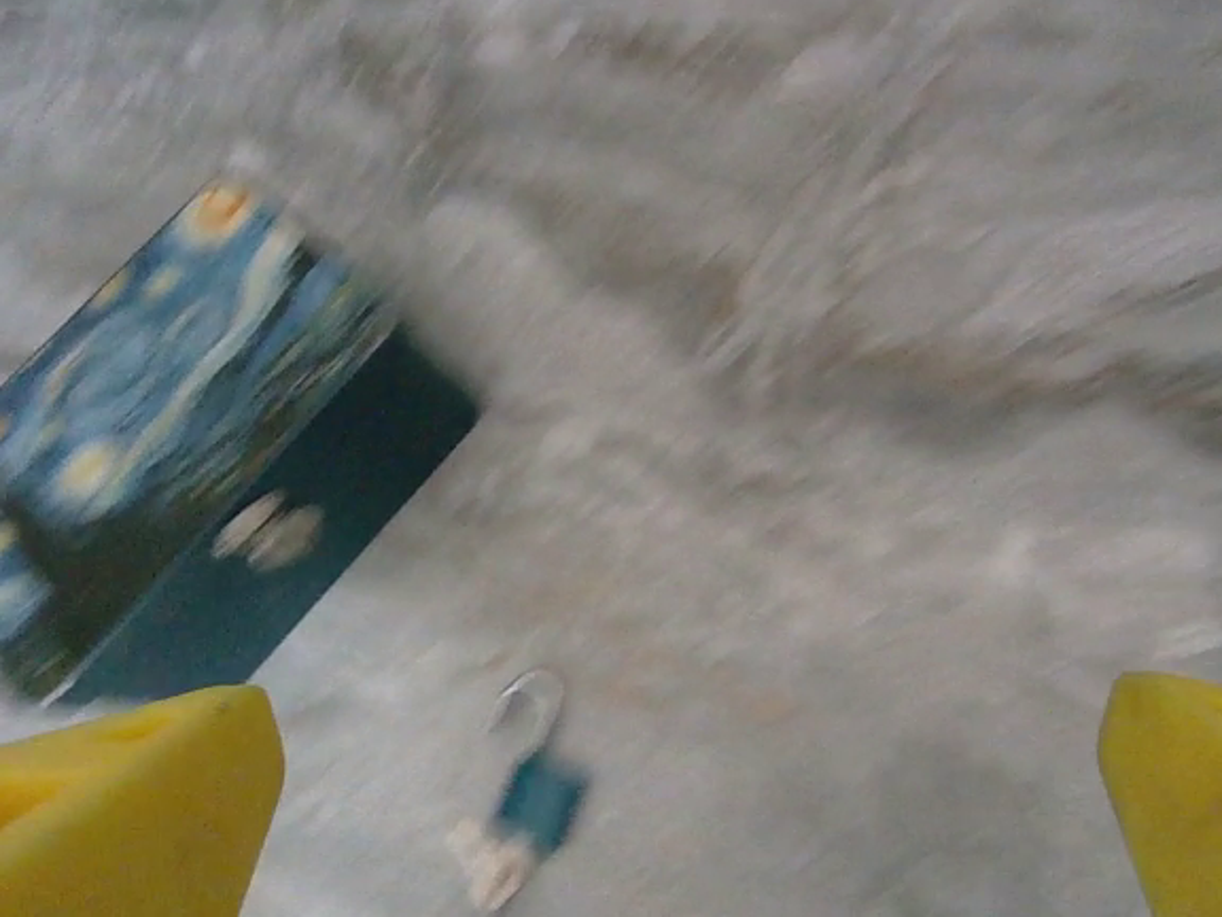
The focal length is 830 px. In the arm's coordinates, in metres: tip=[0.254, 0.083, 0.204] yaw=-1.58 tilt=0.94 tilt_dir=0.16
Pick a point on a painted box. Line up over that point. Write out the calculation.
Painted box: at (234, 417)
Where the gripper would land: (832, 783)
Offset right in the picture: about -0.185 m
Offset up in the picture: about 0.113 m
Picture right, in the arm's axes = (cos(yaw), sin(yaw)) = (cos(-1.58), sin(-1.58)) = (-0.009, -1.000)
Picture up, in the arm's axes = (-sin(yaw), cos(yaw)) = (1.000, -0.009)
Move = offset right * picture right + offset up * picture up = -0.185 * (-0.009, -1.000) + 0.113 * (1.000, -0.009) = (0.115, 0.184) m
Goal = tip + move = (0.254, 0.083) + (0.115, 0.184) = (0.369, 0.267) m
Distance to move = sqrt(0.115^2 + 0.184^2) = 0.217 m
Lined up before the move (within 0.02 m)? 0.217 >= 0.02, so no
